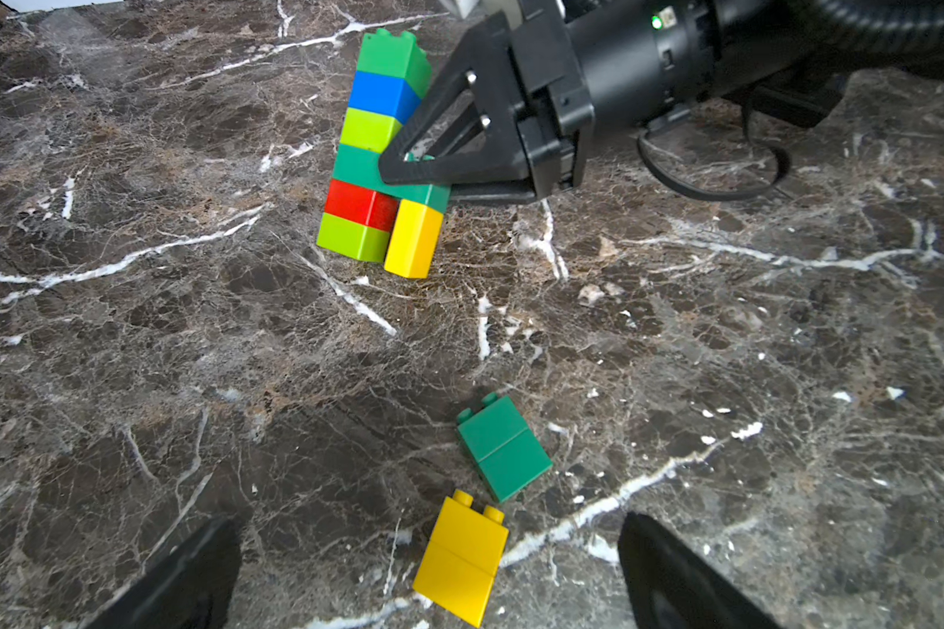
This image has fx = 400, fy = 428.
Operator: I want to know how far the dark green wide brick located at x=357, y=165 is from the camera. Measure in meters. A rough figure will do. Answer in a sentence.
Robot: Relative to the camera, the dark green wide brick located at x=357, y=165 sits at a depth of 0.23 m.
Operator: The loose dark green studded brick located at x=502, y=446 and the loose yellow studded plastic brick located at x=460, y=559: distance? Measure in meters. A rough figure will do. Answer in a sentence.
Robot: From the loose dark green studded brick located at x=502, y=446 to the loose yellow studded plastic brick located at x=460, y=559 it is 0.05 m.
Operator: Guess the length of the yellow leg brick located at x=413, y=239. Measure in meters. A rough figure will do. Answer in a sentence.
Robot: Taking its longest dimension, the yellow leg brick located at x=413, y=239 measures about 0.04 m.
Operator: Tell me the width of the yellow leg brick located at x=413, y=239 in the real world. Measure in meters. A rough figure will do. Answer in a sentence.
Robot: The width of the yellow leg brick located at x=413, y=239 is 0.03 m.
